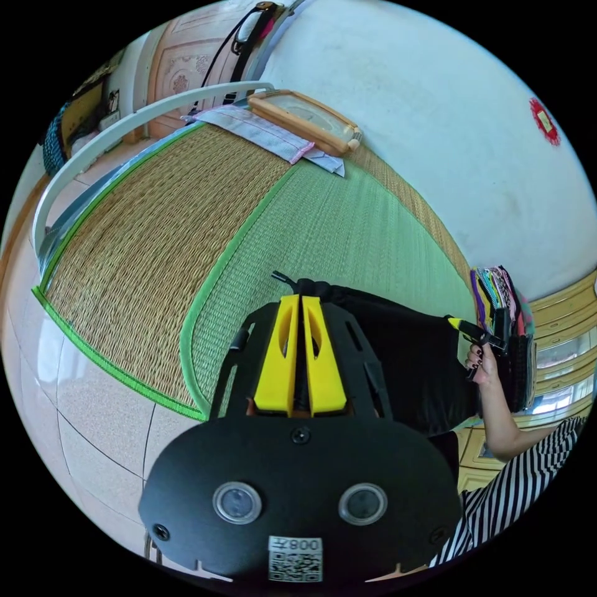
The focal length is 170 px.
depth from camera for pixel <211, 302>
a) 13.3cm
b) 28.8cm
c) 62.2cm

b

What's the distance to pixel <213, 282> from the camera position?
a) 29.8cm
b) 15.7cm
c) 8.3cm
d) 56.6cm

a

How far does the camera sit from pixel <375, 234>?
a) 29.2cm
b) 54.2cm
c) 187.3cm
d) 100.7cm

b

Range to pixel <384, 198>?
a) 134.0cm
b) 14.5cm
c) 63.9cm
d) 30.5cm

c

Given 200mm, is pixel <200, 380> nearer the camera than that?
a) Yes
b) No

b

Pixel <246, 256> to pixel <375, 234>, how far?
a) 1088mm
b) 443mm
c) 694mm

b

